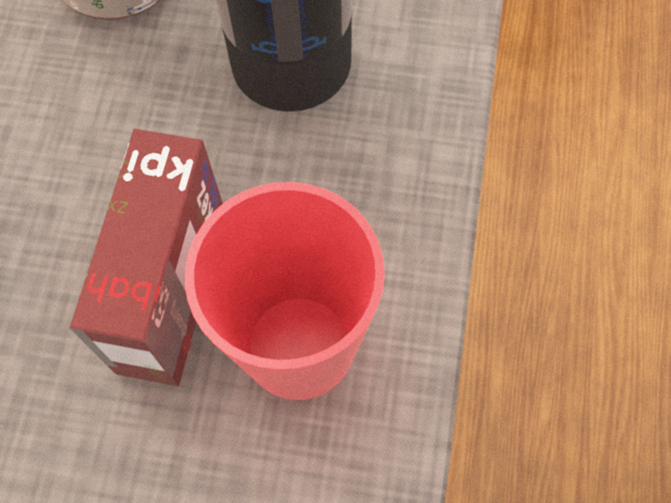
* **camera-to-point column 427, row 34 distance:** 17.4 inches
* **dist the box at column 148, row 259 to the cup at column 286, row 285:** 2.8 inches
* **sensor-to-box at column 148, row 259 distance:** 12.7 inches
